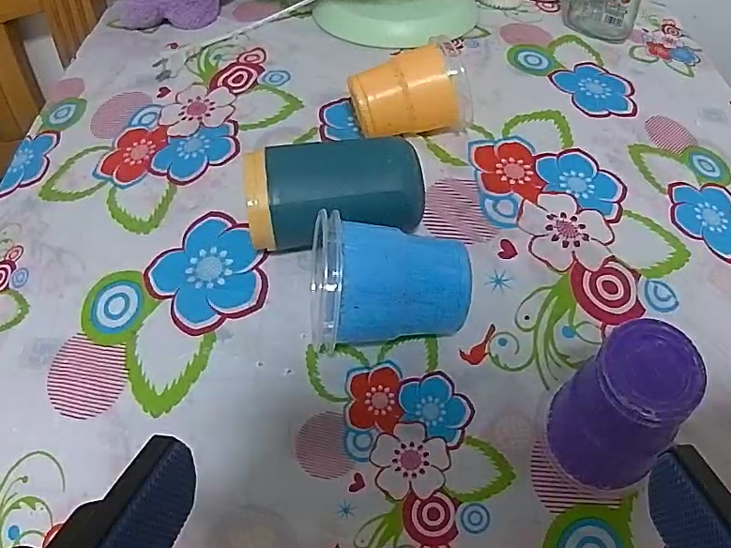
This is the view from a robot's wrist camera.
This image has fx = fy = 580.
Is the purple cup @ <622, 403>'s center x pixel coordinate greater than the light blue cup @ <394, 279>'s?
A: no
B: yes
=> B
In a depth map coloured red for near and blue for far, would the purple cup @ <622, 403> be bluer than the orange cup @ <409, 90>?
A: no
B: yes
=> A
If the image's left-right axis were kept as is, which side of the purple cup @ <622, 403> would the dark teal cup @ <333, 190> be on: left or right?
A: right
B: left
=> B
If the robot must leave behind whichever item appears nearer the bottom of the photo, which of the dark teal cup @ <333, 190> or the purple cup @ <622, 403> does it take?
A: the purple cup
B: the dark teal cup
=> B
